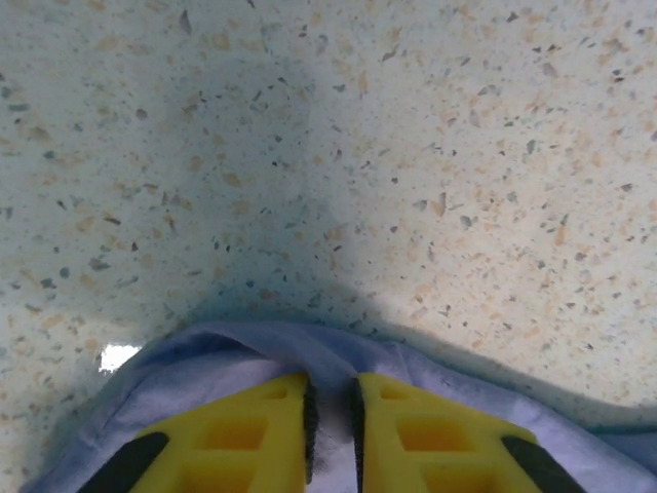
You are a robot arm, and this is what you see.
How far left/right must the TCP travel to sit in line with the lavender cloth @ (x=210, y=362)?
Left 1.1 in.
